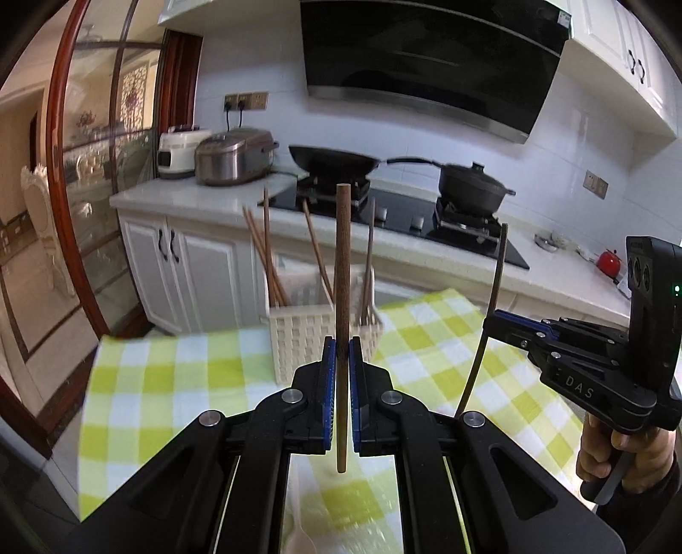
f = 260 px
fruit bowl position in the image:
fruit bowl not visible
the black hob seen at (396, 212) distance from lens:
780 millimetres
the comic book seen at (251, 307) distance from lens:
not in the image
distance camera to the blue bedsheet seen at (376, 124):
not found
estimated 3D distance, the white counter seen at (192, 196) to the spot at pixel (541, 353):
955 millimetres
